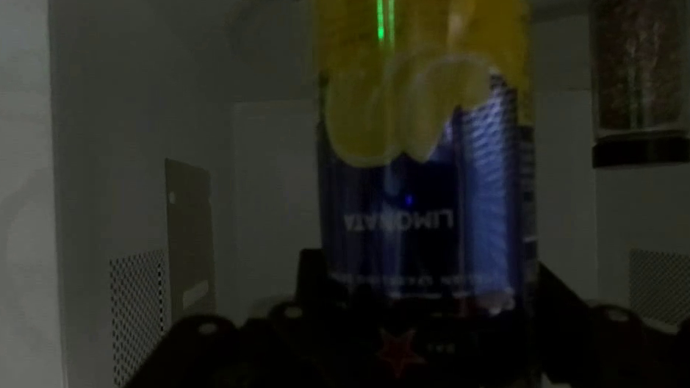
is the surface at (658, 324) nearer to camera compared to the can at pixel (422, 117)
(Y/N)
N.
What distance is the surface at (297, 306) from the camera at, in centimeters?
I'd say 12.4 centimeters.
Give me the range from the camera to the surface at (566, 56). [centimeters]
Around 42.1 centimeters.
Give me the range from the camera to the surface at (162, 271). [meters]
Estimated at 0.293 meters.
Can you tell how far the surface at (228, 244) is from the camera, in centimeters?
47.9 centimeters.
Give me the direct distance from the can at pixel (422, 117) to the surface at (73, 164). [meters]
The distance is about 0.133 meters.
